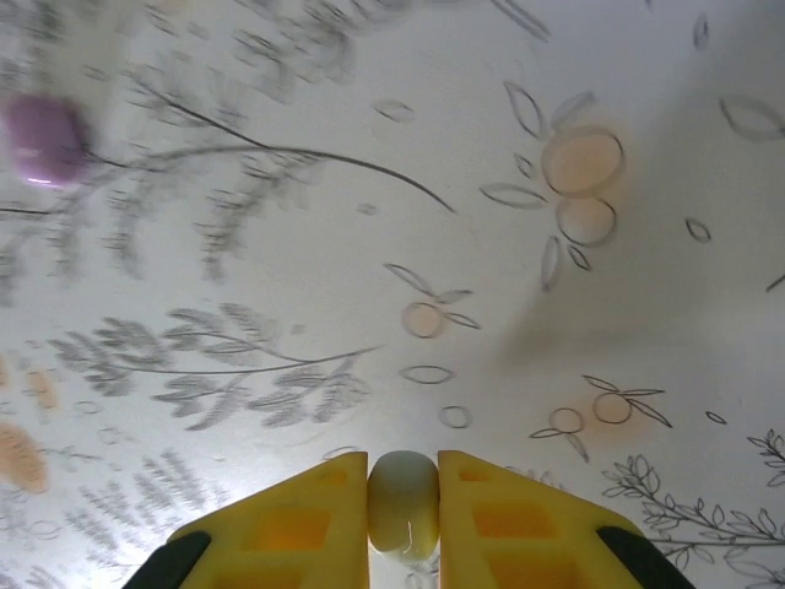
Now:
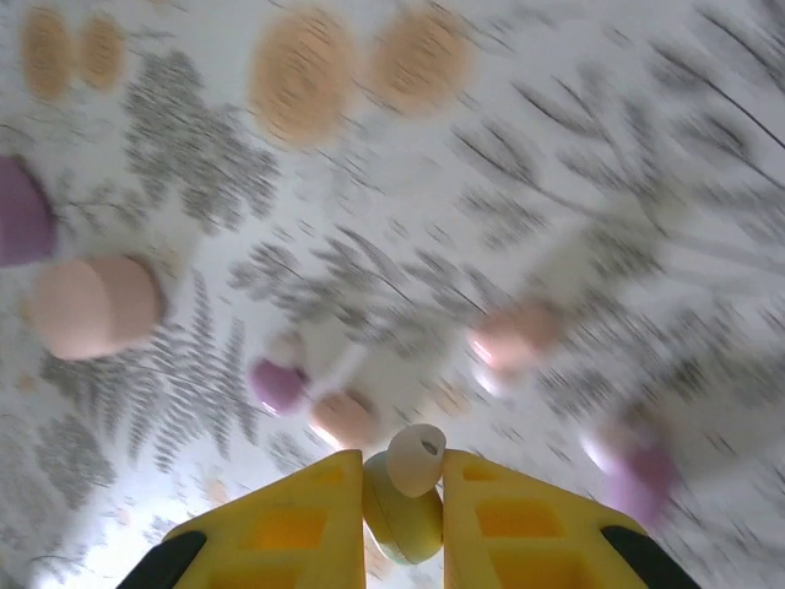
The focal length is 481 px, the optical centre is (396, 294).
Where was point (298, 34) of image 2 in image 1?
out of view
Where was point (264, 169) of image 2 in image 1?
out of view
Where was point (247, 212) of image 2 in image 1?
out of view
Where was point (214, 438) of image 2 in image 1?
out of view
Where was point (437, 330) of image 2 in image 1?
out of view
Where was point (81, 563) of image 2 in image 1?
out of view
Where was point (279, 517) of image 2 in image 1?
on the gripper
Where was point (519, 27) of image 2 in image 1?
out of view
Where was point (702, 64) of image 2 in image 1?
out of view
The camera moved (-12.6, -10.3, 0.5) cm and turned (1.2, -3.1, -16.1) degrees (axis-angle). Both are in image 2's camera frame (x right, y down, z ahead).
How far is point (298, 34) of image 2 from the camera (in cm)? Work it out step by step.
Same point in image 1: out of view, so can't triangulate
Depth by eye ≈ 15.1 cm
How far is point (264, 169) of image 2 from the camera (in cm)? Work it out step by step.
Same point in image 1: out of view, so can't triangulate
Depth by eye ≈ 16.5 cm
